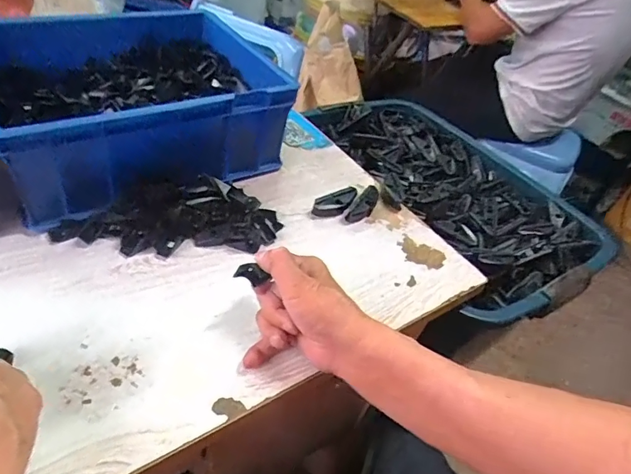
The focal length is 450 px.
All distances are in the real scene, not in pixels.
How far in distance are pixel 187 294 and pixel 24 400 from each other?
178 millimetres

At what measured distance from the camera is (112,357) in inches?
15.17

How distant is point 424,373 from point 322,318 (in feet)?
0.292

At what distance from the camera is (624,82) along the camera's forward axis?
1.771 meters

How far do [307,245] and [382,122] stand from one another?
1.545ft

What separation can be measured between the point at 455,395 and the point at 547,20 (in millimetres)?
1158

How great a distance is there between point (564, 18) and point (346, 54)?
2.314ft

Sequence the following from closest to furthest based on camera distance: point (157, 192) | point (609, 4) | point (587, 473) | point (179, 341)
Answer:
point (587, 473), point (179, 341), point (157, 192), point (609, 4)

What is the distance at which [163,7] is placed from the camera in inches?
81.22

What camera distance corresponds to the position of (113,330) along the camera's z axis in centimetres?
40.7

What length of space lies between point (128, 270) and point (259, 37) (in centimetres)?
173.2

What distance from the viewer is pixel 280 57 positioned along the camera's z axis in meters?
1.970

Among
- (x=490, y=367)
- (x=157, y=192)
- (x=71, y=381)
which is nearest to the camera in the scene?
(x=71, y=381)

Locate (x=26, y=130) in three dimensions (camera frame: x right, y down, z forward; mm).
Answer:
(-266, -98, 398)

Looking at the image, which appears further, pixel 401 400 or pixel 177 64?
pixel 177 64

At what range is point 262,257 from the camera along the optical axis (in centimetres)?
38.7

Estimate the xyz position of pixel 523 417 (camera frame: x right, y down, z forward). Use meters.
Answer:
(0.152, 0.133, 0.334)

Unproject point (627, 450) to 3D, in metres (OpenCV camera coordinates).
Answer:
(0.210, 0.144, 0.310)

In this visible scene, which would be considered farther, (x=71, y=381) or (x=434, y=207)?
(x=434, y=207)

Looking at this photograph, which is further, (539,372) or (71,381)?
(539,372)

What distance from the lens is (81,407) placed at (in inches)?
13.81

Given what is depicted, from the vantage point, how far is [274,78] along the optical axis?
605 millimetres

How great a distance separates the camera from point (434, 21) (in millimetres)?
1476
